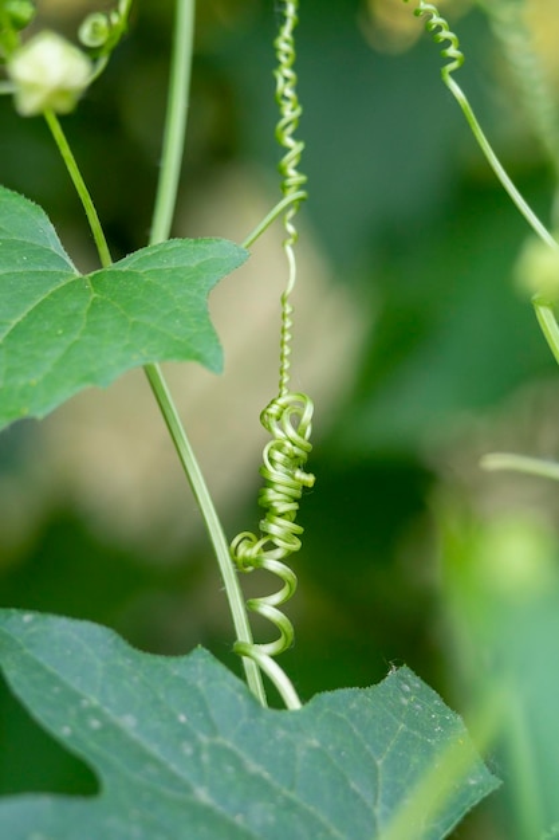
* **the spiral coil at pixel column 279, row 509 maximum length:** 4 cm.
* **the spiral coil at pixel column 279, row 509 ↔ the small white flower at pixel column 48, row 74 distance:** 8 cm.
